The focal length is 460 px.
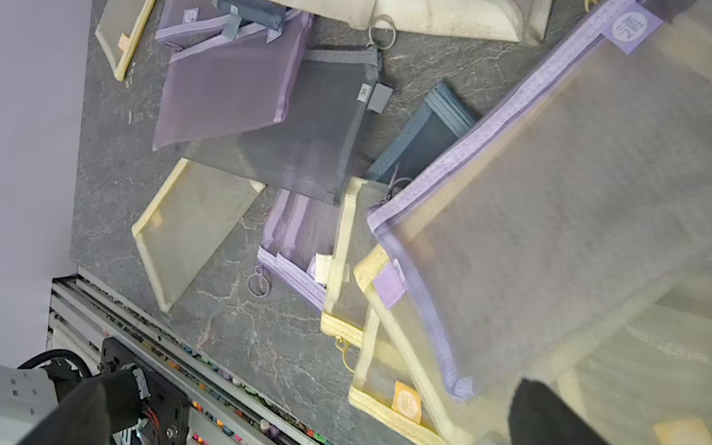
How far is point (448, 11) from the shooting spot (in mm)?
310

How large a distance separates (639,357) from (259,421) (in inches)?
13.80

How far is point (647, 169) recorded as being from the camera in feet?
0.883

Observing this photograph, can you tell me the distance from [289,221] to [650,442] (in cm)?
27.6

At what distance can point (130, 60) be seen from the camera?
0.587m

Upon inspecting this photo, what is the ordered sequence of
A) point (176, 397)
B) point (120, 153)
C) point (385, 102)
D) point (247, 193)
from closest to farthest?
point (385, 102) → point (247, 193) → point (176, 397) → point (120, 153)

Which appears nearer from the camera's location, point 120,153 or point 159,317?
point 159,317

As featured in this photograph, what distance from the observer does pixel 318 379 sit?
41.9cm

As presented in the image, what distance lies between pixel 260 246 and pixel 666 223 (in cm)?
30.7

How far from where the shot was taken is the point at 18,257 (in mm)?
697

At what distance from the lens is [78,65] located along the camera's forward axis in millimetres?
681

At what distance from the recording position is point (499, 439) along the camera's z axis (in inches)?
12.79

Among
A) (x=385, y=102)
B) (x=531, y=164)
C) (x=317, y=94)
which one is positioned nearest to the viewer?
(x=531, y=164)

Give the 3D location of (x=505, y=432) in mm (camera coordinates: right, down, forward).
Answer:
(86, 112, 307)

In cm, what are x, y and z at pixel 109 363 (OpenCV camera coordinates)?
(-32.9, 17.1, 61.4)

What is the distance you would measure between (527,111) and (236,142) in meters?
0.238

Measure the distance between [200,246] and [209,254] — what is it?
1.8cm

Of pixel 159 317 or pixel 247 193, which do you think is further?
pixel 159 317

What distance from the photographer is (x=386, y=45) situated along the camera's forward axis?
355mm

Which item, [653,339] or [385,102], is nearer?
[653,339]

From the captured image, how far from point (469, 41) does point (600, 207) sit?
127 mm

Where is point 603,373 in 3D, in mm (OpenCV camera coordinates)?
(135, 75, 291)

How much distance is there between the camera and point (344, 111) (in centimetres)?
35.6
